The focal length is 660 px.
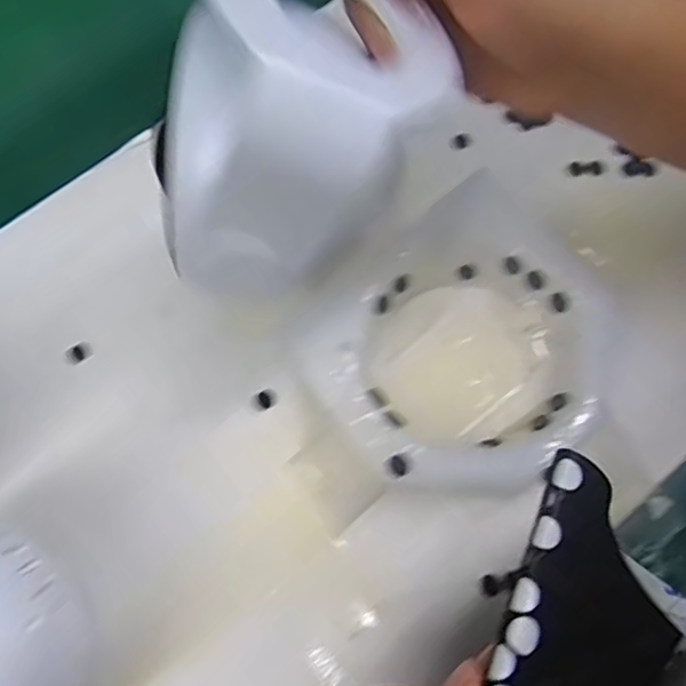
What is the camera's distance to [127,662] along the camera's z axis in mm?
327

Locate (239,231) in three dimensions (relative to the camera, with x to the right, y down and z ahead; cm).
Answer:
(-3.2, -3.5, 20.8)

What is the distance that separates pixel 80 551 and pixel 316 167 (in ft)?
0.809

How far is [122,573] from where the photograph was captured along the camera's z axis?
13.28 inches

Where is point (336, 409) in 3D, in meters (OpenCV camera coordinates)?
(-0.003, 0.032, 0.314)

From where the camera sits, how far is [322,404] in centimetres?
31.8

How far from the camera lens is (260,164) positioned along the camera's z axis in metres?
0.190

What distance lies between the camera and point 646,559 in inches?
12.43

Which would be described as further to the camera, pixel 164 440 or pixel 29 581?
pixel 164 440

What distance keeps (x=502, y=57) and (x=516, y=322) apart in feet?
0.513

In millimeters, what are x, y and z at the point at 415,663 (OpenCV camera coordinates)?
(35, 152, 315)

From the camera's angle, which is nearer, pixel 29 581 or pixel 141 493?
pixel 29 581

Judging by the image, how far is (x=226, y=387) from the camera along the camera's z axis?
0.354m

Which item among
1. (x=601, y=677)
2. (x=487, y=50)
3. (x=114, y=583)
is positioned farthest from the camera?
(x=114, y=583)

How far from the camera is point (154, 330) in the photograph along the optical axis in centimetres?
36.5

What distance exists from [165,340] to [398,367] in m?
0.129

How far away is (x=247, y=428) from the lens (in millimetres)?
349

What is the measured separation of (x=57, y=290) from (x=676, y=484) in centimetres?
34.2

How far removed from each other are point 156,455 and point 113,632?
8.9cm

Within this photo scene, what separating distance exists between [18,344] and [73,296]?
39 mm

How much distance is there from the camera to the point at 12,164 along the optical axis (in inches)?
44.21

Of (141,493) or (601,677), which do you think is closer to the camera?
(601,677)

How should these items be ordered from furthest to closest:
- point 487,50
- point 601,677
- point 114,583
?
point 114,583, point 601,677, point 487,50
